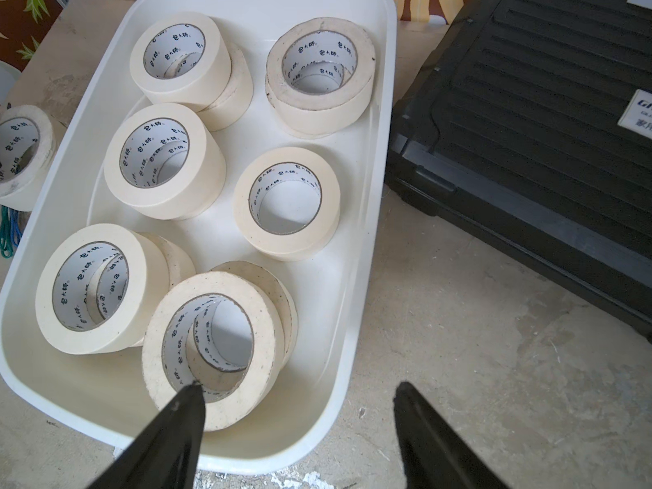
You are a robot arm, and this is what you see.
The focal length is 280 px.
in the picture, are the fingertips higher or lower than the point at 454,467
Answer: Higher
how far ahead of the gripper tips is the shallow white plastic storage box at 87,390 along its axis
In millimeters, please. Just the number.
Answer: 104
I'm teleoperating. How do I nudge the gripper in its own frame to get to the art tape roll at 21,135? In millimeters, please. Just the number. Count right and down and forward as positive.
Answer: (-338, -46, +291)
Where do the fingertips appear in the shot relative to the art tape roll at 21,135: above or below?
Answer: Below
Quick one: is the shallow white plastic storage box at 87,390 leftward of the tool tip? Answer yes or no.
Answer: Yes
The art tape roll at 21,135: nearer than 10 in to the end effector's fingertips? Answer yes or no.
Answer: No
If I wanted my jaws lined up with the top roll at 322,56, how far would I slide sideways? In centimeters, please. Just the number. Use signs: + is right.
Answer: +3.1
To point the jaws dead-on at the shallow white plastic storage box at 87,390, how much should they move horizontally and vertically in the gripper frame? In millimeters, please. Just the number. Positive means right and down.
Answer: (-189, +136)
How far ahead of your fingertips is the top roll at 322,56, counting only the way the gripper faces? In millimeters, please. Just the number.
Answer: 331
